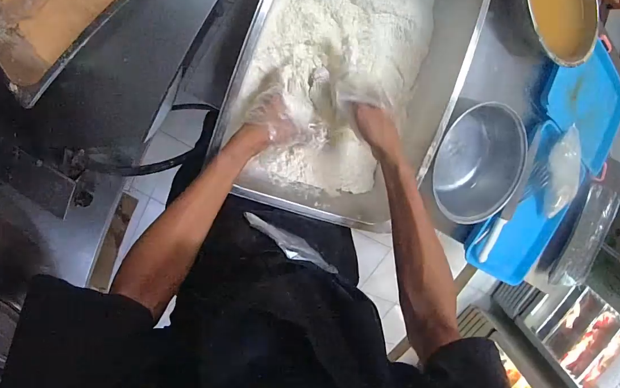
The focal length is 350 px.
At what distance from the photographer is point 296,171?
23.07 inches

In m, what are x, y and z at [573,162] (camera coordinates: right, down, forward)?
(0.673, -0.062, 0.701)

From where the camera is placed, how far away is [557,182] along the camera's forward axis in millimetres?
737

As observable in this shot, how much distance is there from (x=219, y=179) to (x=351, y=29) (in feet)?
1.115

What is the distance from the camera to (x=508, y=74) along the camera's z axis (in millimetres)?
663

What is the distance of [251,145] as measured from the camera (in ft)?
1.441

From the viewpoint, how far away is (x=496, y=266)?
0.850m

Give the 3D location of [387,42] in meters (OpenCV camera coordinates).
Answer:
(0.143, -0.267, 0.574)

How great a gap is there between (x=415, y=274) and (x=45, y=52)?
2.120ft

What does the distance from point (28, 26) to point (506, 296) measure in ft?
8.710

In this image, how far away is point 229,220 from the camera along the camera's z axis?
1.488 feet

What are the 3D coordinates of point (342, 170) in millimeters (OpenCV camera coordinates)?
(59, -41, 626)

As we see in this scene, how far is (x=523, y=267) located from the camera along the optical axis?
91.7 centimetres

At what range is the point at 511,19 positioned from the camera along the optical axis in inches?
24.70

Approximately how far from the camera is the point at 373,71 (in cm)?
58.0
